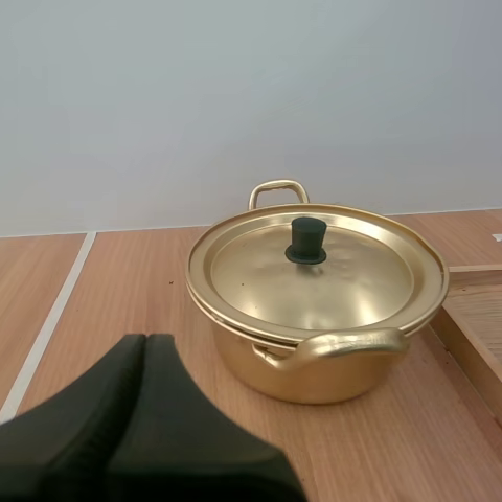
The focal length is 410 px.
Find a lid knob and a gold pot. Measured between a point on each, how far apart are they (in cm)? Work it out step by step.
Lid knob: pixel (307, 230), depth ≈ 26.1 cm
Gold pot: pixel (317, 292), depth ≈ 24.6 cm
Difference across the image ≈ 3.8 cm
Depth difference = 26.1 - 24.6 = 1.5 cm
Straight-line distance = √(difference across the image² + depth difference²) = √(3.8² + 1.5²) = 4.1 cm
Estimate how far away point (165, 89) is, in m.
0.415
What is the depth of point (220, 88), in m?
0.413
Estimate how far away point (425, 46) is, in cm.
38.8
